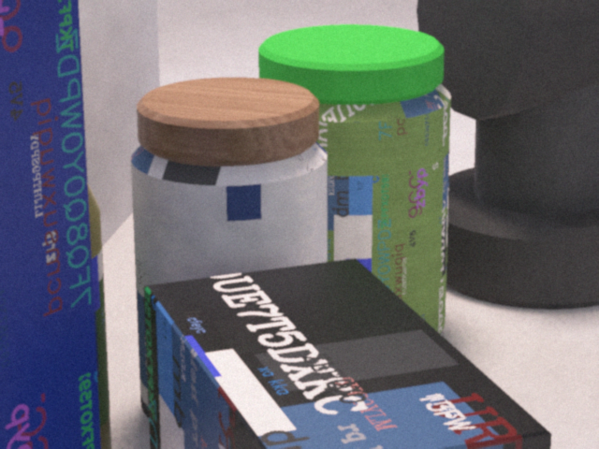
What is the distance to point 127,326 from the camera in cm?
65.7

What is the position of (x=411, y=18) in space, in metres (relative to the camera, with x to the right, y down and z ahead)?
(0.082, -0.151, 1.206)

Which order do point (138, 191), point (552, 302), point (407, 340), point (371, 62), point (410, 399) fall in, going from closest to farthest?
point (410, 399), point (407, 340), point (138, 191), point (371, 62), point (552, 302)

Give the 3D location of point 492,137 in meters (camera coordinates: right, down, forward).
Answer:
(0.080, -0.036, 0.679)

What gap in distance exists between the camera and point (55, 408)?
40.5cm

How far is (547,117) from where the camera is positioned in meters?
0.66

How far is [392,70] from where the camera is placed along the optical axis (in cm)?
58.1

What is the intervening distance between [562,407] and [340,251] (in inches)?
3.83

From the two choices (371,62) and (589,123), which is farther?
(589,123)

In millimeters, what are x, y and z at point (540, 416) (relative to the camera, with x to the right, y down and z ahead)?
(85, 68, 578)

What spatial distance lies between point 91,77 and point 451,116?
296mm

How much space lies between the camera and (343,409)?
0.42 m

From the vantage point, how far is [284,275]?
506 mm

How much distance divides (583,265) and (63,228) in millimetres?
319

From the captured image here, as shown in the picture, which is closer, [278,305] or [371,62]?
[278,305]

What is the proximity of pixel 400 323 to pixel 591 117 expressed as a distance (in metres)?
0.23

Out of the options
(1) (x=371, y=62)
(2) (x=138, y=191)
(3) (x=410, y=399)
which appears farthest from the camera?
(1) (x=371, y=62)

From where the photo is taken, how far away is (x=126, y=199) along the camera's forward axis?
0.78 metres

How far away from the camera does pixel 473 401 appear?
1.378 feet

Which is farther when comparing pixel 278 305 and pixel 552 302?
pixel 552 302

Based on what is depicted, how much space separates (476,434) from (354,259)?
126 mm

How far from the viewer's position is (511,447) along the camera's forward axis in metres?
0.40

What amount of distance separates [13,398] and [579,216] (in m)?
0.34
